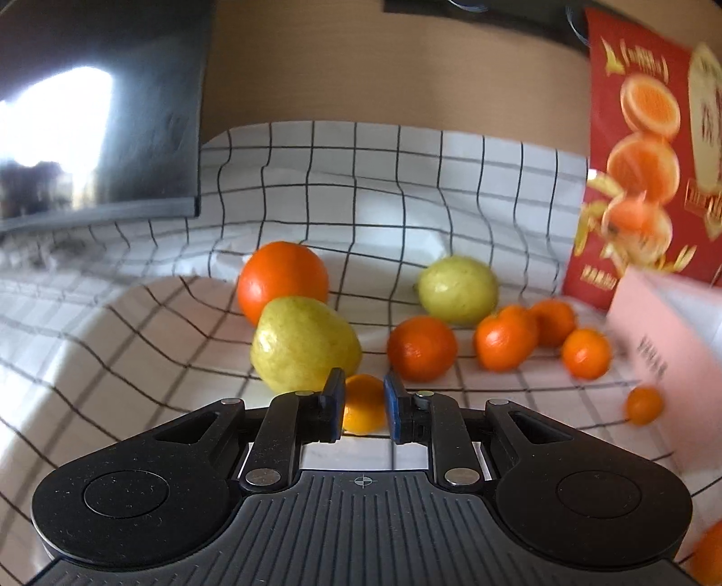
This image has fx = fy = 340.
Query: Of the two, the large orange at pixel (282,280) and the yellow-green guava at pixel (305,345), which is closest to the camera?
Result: the yellow-green guava
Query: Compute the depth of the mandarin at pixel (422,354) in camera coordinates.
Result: approximately 20.4 centimeters
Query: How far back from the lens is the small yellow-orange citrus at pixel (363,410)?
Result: approximately 16.9 centimeters
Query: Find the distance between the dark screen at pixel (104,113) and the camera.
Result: approximately 20.6 centimeters
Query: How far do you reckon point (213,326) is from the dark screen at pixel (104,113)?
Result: approximately 23.0 centimeters
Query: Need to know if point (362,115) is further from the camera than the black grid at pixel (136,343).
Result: yes
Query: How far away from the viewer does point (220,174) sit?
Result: approximately 31.9 centimeters
